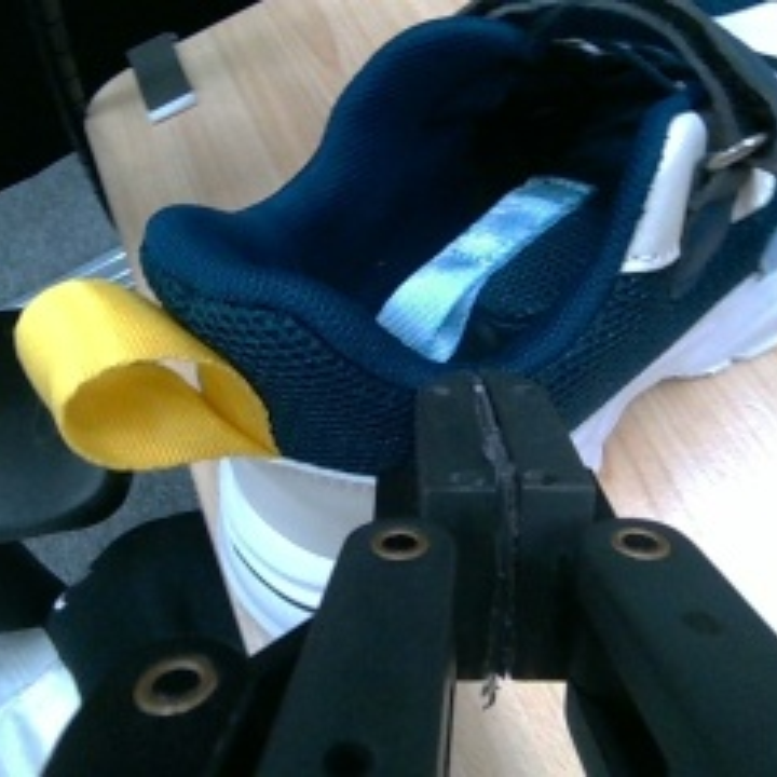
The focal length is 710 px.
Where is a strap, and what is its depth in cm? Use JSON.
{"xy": [147, 396], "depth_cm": 10.1}
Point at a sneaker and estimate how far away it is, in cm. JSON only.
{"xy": [717, 189], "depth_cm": 12.6}
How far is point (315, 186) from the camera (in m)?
0.138
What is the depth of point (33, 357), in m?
0.092
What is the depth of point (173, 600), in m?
0.266
